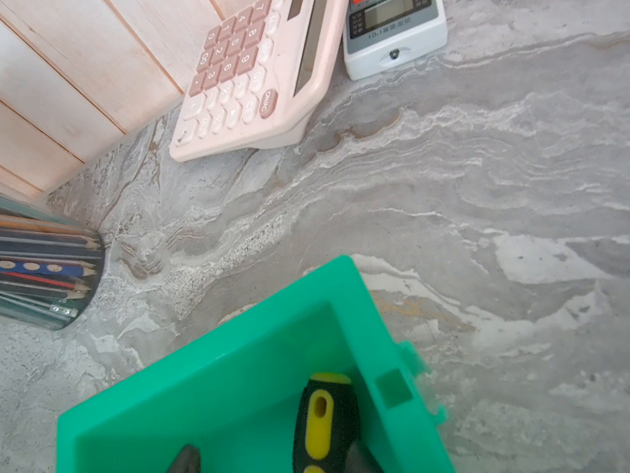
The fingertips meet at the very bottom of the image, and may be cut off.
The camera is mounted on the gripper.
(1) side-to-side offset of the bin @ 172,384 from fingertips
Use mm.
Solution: Close to 37 millimeters to the left.
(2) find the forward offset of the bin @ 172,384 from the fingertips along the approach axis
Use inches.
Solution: It's 1.1 inches.
